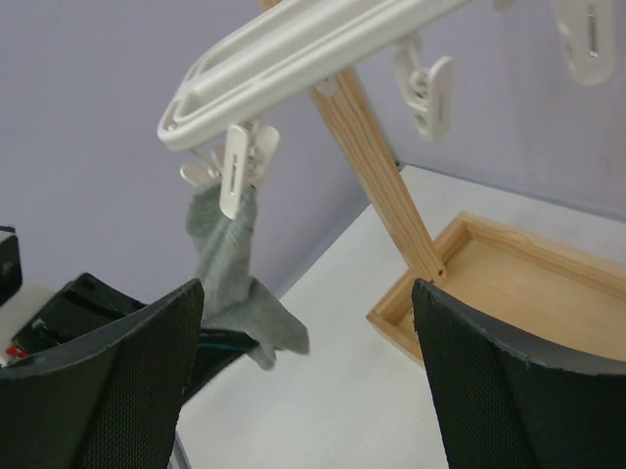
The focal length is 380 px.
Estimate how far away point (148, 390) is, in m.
0.099
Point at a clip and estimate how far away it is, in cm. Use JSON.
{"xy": [239, 171], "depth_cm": 20.0}
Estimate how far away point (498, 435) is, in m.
0.083
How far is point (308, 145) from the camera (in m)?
0.776
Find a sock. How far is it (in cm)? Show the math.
Pixel: (231, 265)
Opposite edges: (203, 187), (269, 368)
Size in the image = sqrt((269 - 203)^2 + (368 - 187)^2) = 193 px
Physical size: about 12.3 cm
Distance = focal length * physical size / size in the image = 380 * 12.3 / 193 = 24.2 cm
